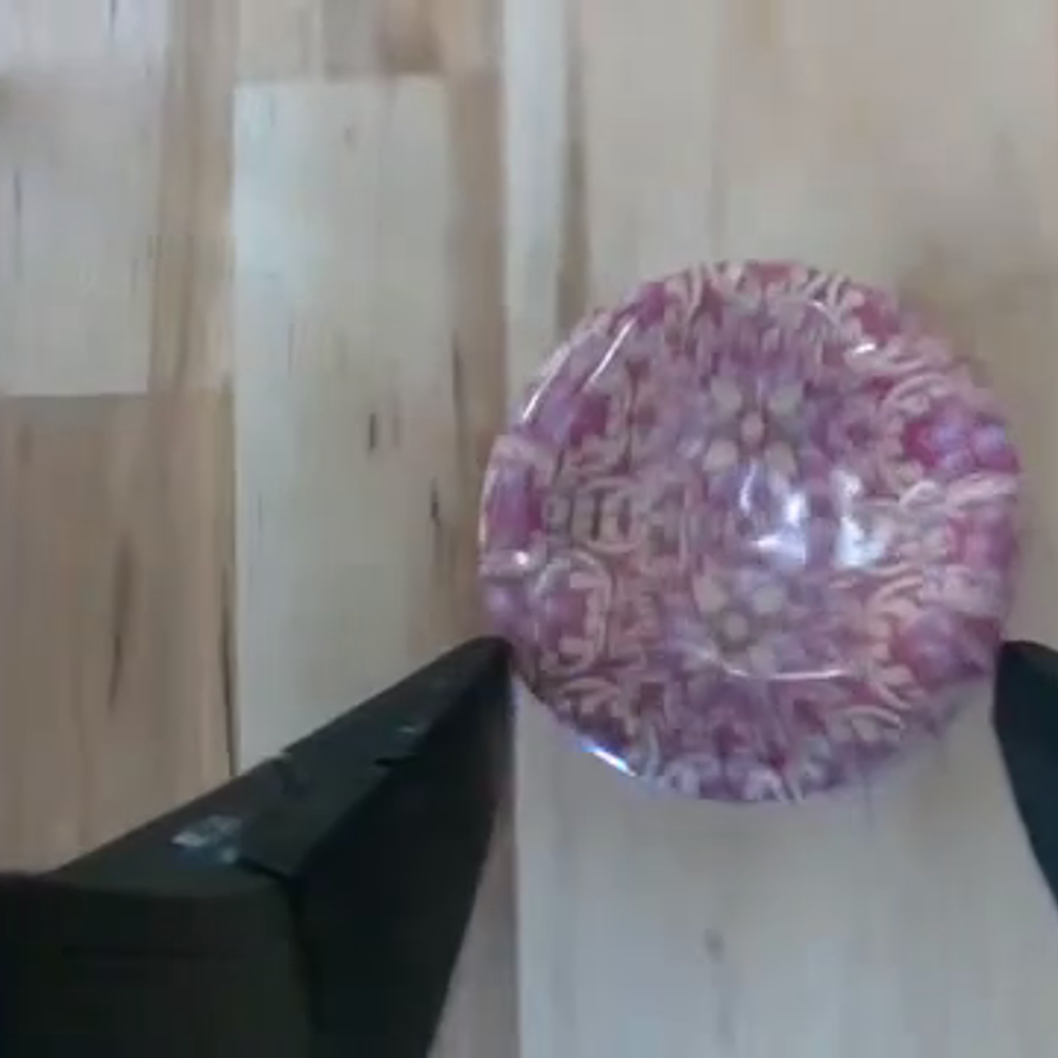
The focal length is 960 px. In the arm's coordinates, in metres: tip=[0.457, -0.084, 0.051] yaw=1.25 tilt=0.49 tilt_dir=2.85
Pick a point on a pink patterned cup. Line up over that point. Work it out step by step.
Pink patterned cup: pixel (753, 486)
Going straight down, the gripper lands at: (758, 706)
Gap right in the image ≈ -0.001 m
Gap up in the image ≈ 0.024 m
Image right, in the arm's axes = (cos(yaw), sin(yaw)) = (cos(1.25), sin(1.25)) = (0.315, 0.949)
Image up, in the arm's axes = (-sin(yaw), cos(yaw)) = (-0.949, 0.315)
Move = gap right × image right + gap up × image up = -0.001 × (0.315, 0.949) + 0.024 × (-0.949, 0.315) = (-0.023, 0.007) m
New position = tip + move = (0.457, -0.084) + (-0.023, 0.007) = (0.434, -0.077) m
Distance to move = √((-0.023)² + 0.007²) = 0.024 m
Lined up to begin with (within 0.02 m)? 0.024 ≥ 0.02, so no
